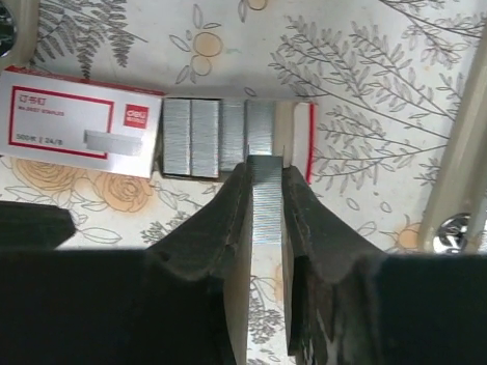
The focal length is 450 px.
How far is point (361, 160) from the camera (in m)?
0.208
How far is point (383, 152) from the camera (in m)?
0.206
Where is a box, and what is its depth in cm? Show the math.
Position in the image: (74, 121)
Edges: (69, 165), (83, 78)
Span in the image = sqrt((83 - 69)^2 + (165 - 78)^2) = 88 px
Physical span ≈ 4.0 cm
Depth = focal length * physical span / span in the image = 450 * 4.0 / 88 = 20.5 cm
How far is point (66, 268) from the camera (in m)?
0.034
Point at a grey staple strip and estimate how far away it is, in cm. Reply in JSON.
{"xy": [264, 163], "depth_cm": 15.1}
